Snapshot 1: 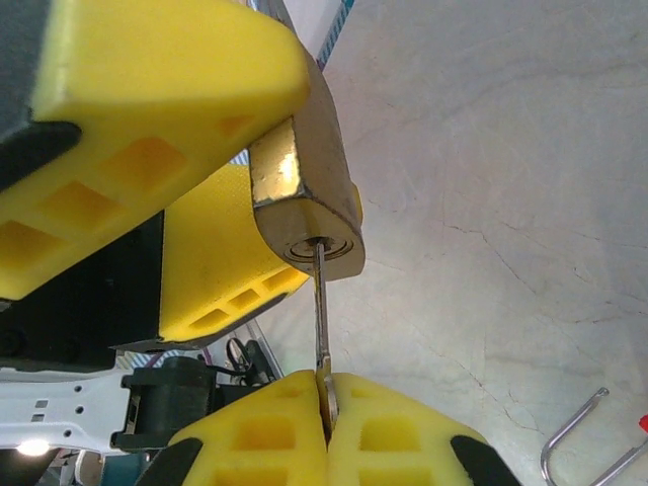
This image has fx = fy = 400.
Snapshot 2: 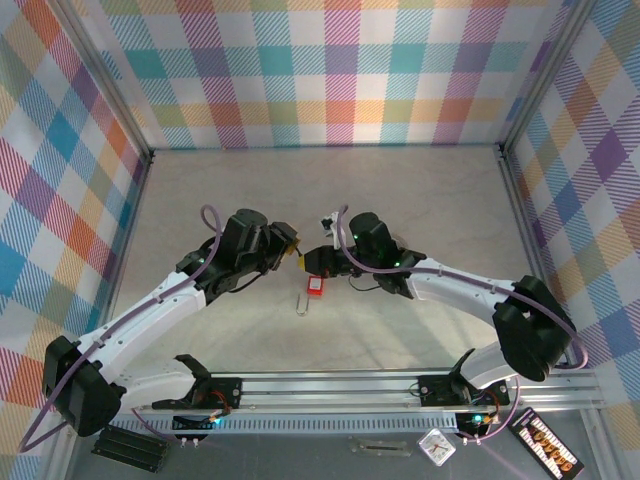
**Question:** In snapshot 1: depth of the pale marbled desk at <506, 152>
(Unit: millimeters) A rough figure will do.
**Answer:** 281mm

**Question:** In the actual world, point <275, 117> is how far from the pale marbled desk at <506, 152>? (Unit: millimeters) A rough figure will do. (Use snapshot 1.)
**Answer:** 262mm

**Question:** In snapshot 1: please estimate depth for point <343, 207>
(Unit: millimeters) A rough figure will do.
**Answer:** 75mm

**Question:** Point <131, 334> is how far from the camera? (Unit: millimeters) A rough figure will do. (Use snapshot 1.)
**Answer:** 109mm

